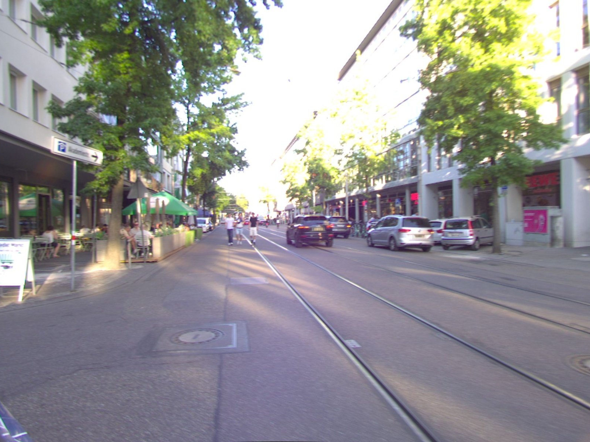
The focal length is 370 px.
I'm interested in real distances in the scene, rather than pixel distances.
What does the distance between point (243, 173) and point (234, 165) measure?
2.17 meters

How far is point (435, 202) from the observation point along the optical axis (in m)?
28.1

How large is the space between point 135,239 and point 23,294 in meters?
5.88

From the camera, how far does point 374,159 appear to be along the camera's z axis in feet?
96.0

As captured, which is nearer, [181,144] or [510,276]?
[510,276]

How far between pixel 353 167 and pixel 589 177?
15368 mm

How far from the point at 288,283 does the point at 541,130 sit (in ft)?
41.8

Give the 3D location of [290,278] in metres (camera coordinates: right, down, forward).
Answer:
(-0.12, 1.48, 9.80)

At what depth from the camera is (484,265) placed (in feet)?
40.4

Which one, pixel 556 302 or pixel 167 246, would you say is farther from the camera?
pixel 167 246

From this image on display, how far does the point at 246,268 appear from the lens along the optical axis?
11.9m

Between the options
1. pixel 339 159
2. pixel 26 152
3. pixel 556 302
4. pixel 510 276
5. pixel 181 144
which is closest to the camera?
pixel 556 302

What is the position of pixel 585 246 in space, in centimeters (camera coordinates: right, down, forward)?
(1240, 107, 1620)

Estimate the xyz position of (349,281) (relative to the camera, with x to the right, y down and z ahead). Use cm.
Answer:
(136, 147, 929)

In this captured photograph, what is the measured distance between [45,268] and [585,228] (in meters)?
20.9

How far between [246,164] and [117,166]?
33.3 meters

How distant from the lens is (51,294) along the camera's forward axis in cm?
764

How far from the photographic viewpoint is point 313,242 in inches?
722

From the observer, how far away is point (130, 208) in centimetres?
2179

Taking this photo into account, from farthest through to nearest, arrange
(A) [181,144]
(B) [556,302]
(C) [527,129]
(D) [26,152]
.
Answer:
(A) [181,144] → (C) [527,129] → (D) [26,152] → (B) [556,302]

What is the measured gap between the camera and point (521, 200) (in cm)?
2019

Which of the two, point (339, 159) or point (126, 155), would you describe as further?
point (339, 159)

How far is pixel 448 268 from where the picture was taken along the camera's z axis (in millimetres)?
11279
